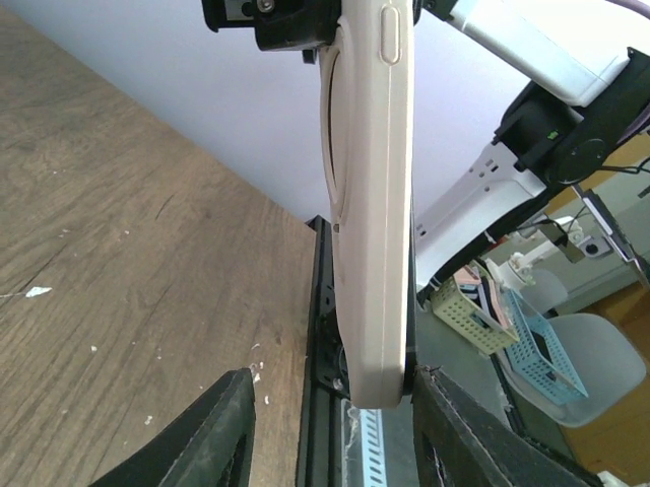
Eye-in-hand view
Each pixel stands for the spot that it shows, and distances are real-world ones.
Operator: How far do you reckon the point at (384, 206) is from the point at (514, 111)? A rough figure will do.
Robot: Around 0.40 m.
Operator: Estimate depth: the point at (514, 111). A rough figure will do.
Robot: Around 0.42 m.
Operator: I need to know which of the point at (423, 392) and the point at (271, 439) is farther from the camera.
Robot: The point at (271, 439).
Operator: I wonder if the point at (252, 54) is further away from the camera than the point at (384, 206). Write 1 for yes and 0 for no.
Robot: 1
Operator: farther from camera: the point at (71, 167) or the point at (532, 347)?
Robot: The point at (532, 347).
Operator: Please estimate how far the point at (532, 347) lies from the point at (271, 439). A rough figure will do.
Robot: Around 0.83 m.
